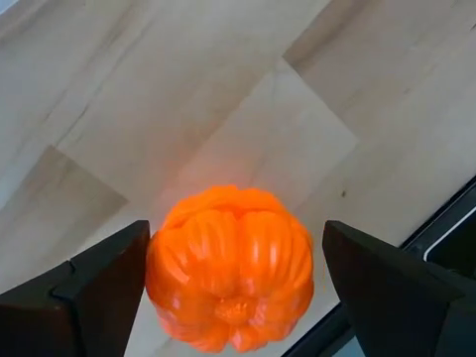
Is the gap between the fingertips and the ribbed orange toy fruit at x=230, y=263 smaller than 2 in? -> yes
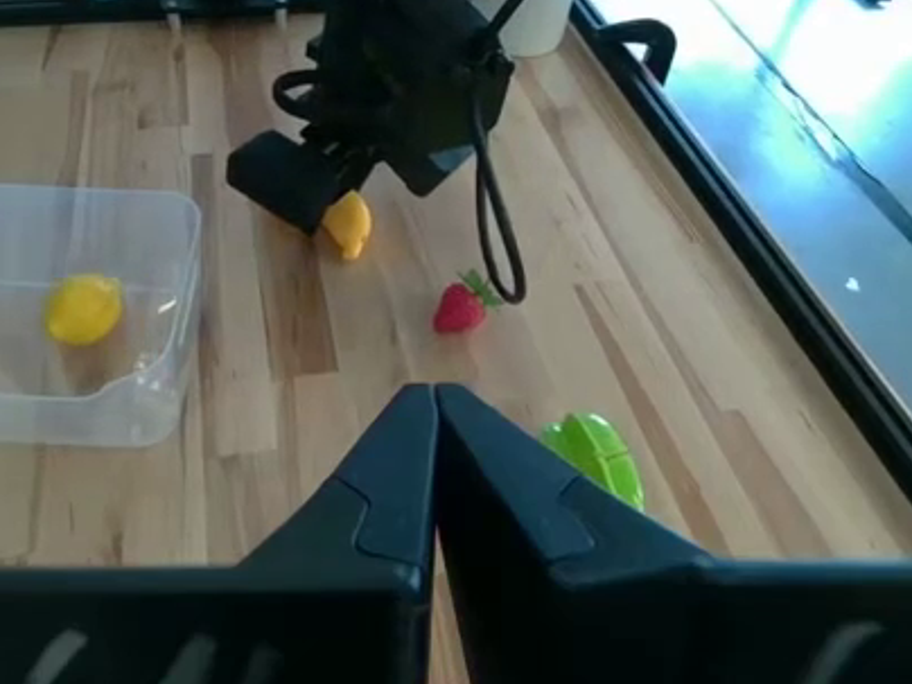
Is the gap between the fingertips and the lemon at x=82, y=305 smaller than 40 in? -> yes
